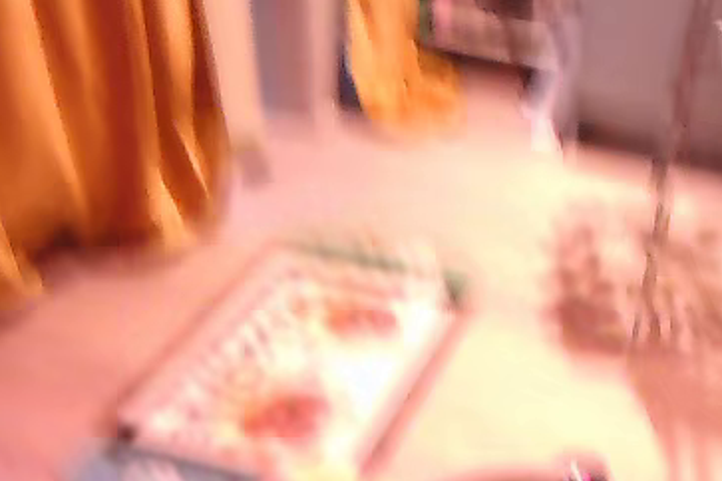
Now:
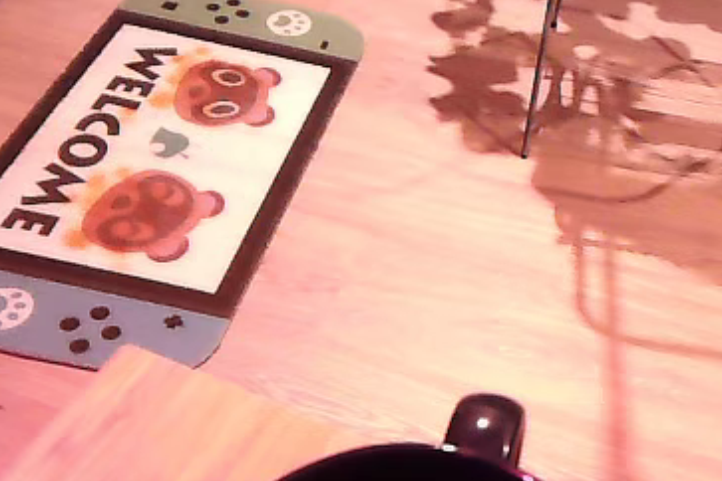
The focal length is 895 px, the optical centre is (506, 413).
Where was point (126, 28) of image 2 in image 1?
[286, 269]
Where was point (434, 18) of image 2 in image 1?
[548, 274]
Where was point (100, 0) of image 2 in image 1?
[267, 247]
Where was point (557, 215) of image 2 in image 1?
[653, 434]
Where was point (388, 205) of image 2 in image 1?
[497, 419]
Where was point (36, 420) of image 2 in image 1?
out of view
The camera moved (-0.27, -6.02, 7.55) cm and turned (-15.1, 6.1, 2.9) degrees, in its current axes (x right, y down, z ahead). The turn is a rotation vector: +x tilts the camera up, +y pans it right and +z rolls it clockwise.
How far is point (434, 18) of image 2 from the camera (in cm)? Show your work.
Match in image 1: (548, 274)
Lens distortion: small
Without the rotation = (548, 274) rotated by (15.1, -6.1, -2.9) degrees = (438, 16)
Parallax in x = 438 - 434 = 4 px, too small to triangulate
Depth by eye ≈ 178.2 cm
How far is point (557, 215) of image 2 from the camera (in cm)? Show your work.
Match in image 1: (653, 434)
Lens distortion: small
Without the rotation = (653, 434) rotated by (15.1, -6.1, -2.9) degrees = (554, 190)
Parallax in y = 190 - 215 = -25 px
Pixels from centre = 190 - 413 = -223 px
Depth = (focal length · move down - pixels from centre · move ahead) / parallax = (895 · (-6.02) - (-223) · 7.55) / (-25) = (-5387.9 - (-1683.65)) / (-25) = -3704.25 / (-25) = 148.2 cm
